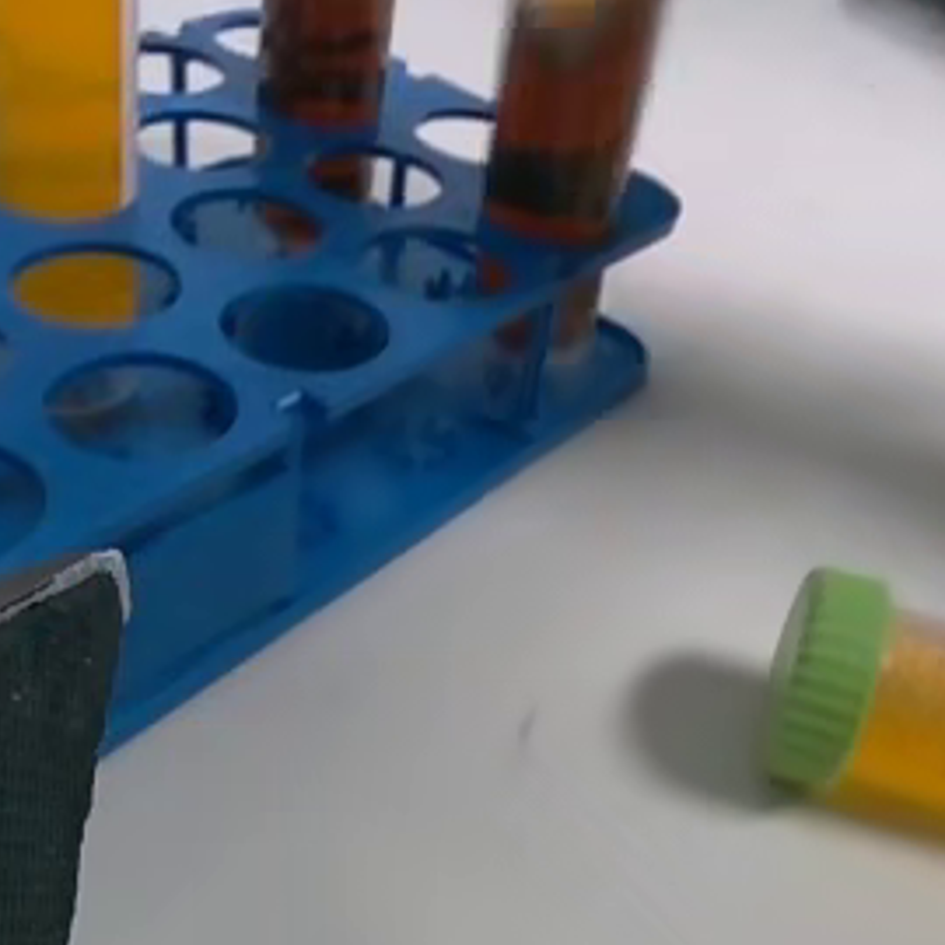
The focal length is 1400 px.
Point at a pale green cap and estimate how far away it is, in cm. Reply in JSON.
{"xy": [827, 659], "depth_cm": 20.6}
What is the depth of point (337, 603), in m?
0.244
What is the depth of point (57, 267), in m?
0.243
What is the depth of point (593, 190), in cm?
27.1
